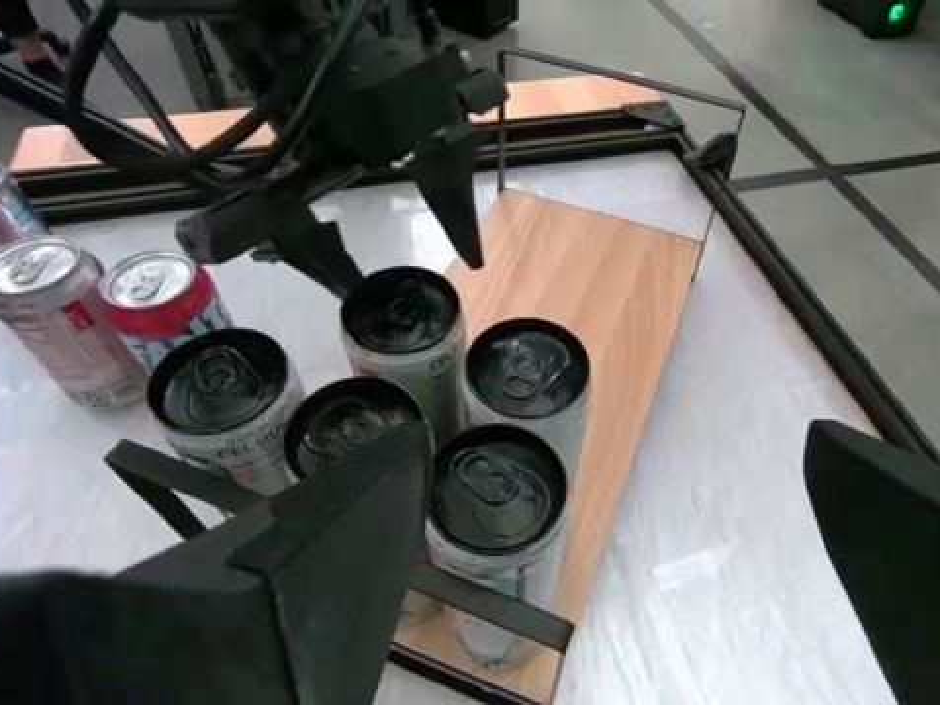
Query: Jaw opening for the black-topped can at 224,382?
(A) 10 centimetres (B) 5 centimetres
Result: B
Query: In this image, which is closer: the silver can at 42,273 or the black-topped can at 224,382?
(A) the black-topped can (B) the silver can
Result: A
